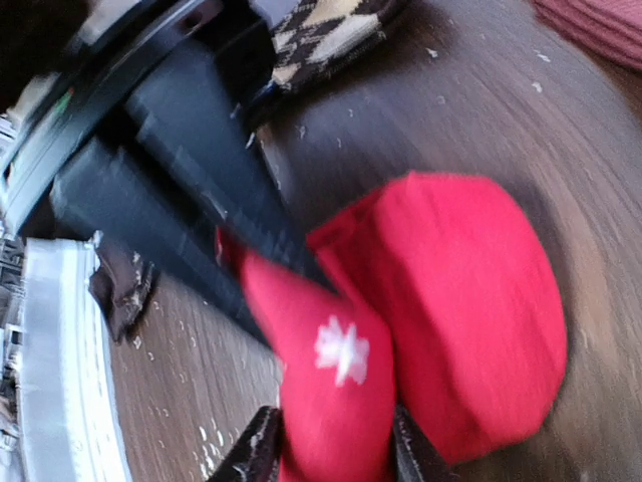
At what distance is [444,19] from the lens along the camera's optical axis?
12.7cm

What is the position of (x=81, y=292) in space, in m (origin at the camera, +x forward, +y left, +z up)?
(0.279, 0.245, -0.054)

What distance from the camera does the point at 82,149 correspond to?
6.7cm

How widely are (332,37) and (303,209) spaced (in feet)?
0.286

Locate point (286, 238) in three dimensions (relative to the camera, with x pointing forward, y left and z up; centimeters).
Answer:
(7.8, 0.9, 0.0)

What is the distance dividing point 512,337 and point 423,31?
133 millimetres

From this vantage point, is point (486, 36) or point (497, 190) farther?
point (486, 36)

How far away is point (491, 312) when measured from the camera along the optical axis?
77mm

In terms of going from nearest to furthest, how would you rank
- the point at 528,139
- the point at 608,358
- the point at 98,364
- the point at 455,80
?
the point at 608,358 < the point at 528,139 < the point at 455,80 < the point at 98,364

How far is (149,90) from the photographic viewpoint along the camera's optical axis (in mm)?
66

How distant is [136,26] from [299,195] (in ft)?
0.306

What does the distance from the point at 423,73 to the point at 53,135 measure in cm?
13.3

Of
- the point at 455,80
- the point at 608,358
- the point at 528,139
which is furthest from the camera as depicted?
the point at 455,80

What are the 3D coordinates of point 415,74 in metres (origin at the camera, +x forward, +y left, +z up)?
(0.128, -0.038, 0.068)

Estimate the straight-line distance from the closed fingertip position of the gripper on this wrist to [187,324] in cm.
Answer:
10.5

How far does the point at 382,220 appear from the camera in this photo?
96mm

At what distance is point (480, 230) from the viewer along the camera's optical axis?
0.265 feet

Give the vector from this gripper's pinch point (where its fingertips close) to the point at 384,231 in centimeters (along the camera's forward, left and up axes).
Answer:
(0.3, -1.5, 5.7)

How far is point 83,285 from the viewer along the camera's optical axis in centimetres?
28.0

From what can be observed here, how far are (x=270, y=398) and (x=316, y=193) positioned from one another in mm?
86

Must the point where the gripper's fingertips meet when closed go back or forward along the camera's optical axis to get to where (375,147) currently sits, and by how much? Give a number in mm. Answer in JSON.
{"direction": "forward", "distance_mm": 38}

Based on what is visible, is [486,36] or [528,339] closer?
[528,339]

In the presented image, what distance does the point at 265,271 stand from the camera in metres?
0.078

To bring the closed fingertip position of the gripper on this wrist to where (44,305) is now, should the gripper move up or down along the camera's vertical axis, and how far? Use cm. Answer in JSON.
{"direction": "down", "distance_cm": 4.3}

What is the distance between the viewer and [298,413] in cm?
7.0

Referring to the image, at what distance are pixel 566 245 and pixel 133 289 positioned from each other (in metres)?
0.224
